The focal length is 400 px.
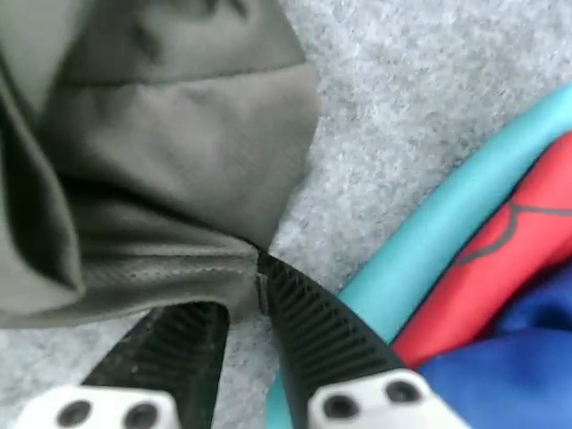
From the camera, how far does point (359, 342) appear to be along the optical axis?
0.298 ft

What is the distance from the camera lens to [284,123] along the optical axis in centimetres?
10.9

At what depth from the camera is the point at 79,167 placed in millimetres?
98

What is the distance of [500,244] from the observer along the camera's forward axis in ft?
0.340

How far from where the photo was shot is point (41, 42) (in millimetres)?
90

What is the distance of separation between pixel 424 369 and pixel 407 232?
43 mm

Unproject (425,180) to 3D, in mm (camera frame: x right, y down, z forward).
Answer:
(45, -9, 127)

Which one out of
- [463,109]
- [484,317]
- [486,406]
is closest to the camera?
[486,406]

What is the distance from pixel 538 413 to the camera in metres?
0.079

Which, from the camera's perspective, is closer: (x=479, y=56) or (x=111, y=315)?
(x=111, y=315)

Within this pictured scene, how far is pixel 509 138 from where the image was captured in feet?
0.381

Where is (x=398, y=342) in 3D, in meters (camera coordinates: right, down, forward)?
(0.032, 0.036, 0.110)

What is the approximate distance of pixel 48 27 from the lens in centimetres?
9.0

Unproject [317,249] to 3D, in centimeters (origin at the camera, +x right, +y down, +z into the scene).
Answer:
(1.1, 1.3, 12.5)

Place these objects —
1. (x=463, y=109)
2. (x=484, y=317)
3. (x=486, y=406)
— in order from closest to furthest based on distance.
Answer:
(x=486, y=406) → (x=484, y=317) → (x=463, y=109)

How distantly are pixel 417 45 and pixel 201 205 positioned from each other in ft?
0.248

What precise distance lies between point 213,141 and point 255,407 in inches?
3.52

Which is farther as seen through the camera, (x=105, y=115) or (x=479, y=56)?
(x=479, y=56)

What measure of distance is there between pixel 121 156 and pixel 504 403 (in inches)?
3.91

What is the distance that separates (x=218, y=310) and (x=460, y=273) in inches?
2.53

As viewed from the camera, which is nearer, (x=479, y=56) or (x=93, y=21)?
(x=93, y=21)

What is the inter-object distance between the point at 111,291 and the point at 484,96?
0.393ft

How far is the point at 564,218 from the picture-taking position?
0.102 metres
